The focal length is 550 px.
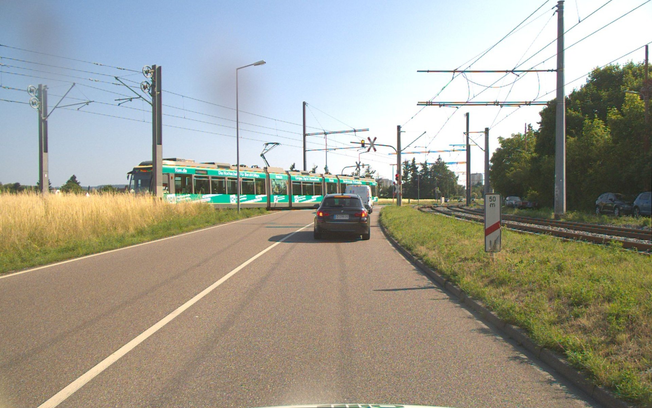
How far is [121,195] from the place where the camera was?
74.7ft

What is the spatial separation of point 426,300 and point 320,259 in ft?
16.6

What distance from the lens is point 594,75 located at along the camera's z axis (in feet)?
176

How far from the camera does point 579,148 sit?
147 feet

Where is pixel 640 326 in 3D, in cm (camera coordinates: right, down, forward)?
(283, 110, 501)

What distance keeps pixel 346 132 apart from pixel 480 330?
166 feet

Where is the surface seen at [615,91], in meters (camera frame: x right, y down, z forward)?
(26.98, -9.87, 52.05)

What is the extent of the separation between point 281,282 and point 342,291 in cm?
133

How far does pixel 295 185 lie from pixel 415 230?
31559 mm

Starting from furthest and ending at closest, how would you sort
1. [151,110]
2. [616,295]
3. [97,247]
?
1. [151,110]
2. [97,247]
3. [616,295]

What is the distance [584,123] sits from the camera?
43459 millimetres

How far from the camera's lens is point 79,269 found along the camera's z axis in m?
10.7

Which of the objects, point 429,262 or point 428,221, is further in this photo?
point 428,221

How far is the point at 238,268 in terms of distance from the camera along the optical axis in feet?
36.3

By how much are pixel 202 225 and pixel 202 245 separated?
7.66m

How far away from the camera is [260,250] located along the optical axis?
14444 mm

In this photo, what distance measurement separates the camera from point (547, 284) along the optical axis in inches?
280

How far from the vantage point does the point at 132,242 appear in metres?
15.7

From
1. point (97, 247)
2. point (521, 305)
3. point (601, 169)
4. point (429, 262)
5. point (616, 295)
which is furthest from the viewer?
point (601, 169)

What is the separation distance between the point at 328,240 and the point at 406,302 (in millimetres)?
9591

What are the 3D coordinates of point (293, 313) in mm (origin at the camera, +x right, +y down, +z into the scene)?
(-479, 1375, 6993)

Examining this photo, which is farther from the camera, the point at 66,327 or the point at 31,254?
the point at 31,254

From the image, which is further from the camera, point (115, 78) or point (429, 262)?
point (115, 78)
